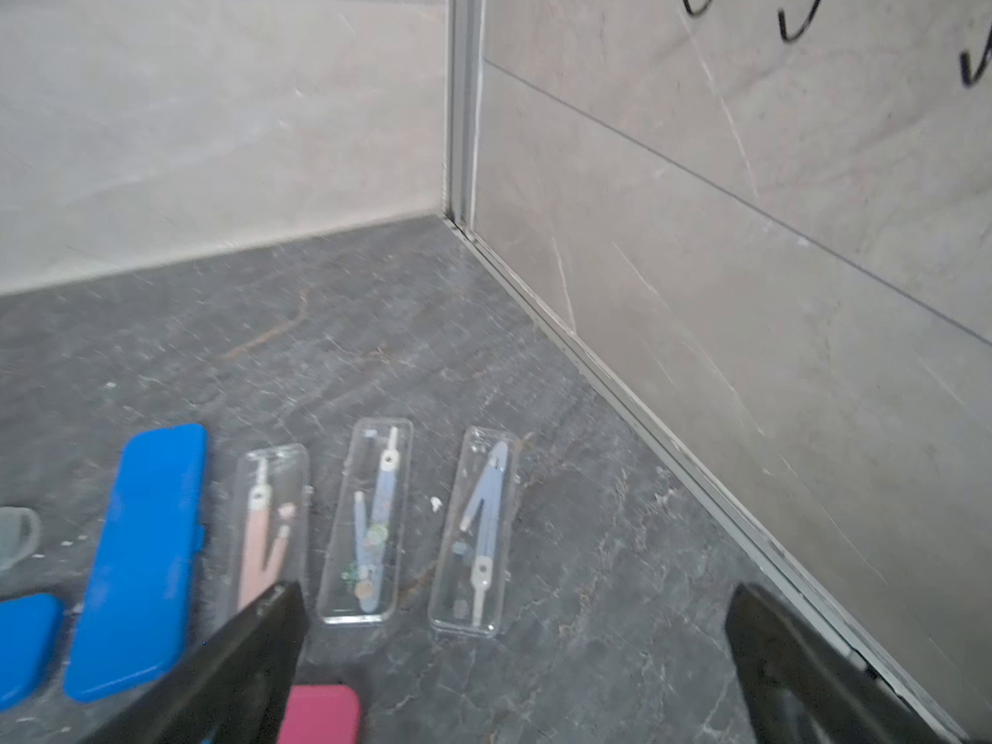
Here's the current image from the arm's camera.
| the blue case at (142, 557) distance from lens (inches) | 10.1 |
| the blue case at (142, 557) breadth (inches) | 2.3 |
